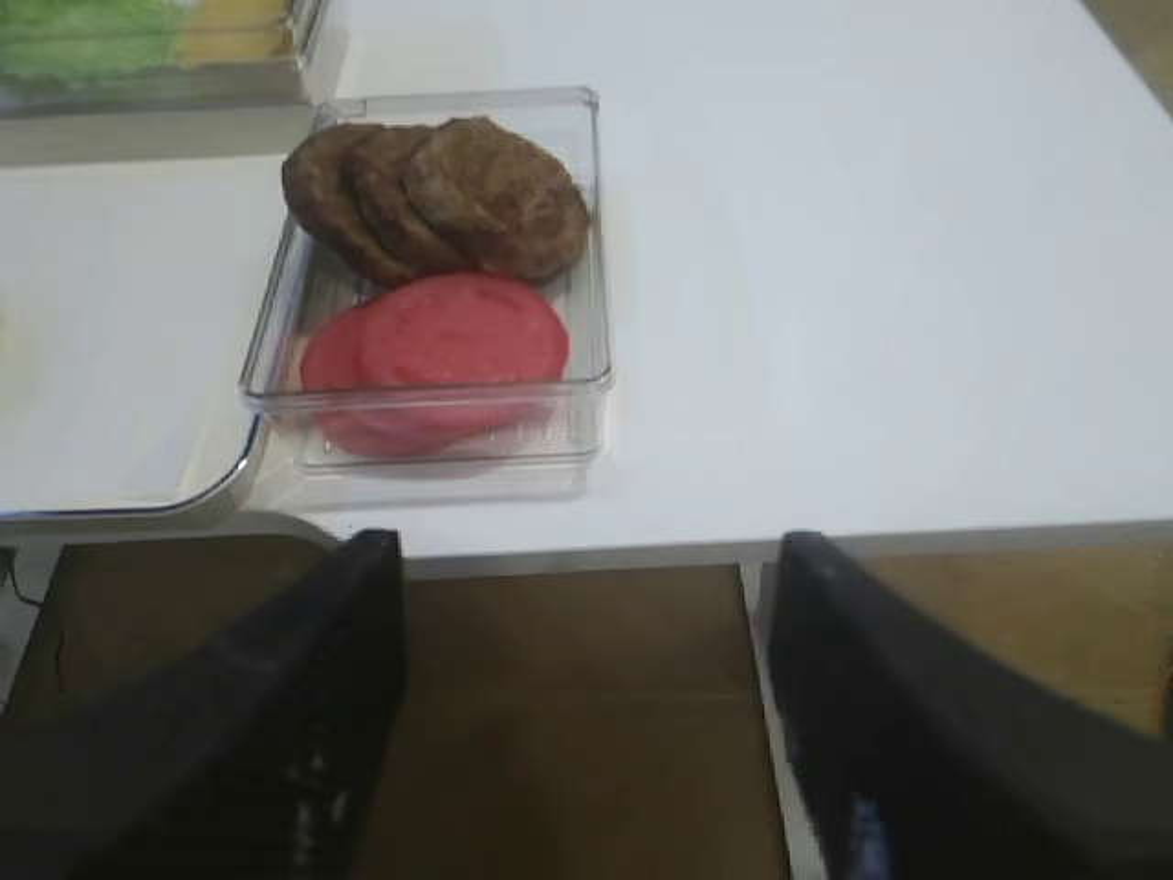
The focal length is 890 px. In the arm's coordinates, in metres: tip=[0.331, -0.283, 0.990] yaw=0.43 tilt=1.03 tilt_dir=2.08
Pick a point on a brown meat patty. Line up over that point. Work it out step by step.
Brown meat patty: at (486, 187)
Spot straight below the gripper: (657, 860)
Error right in the picture: about -0.061 m
Error up in the picture: about 0.262 m
Picture right, in the arm's axes = (cos(yaw), sin(yaw)) = (cos(0.43), sin(0.43)) = (0.909, 0.417)
Picture up, in the arm's axes = (-sin(yaw), cos(yaw)) = (-0.417, 0.909)
Move = error right * picture right + error up * picture up = -0.061 * (0.909, 0.417) + 0.262 * (-0.417, 0.909) = (-0.165, 0.213) m
New position = tip + move = (0.331, -0.283) + (-0.165, 0.213) = (0.166, -0.070) m
Length of the move = sqrt((-0.165)^2 + 0.213^2) = 0.269 m
Lined up to begin with (within 0.02 m)? 0.269 >= 0.02, so no
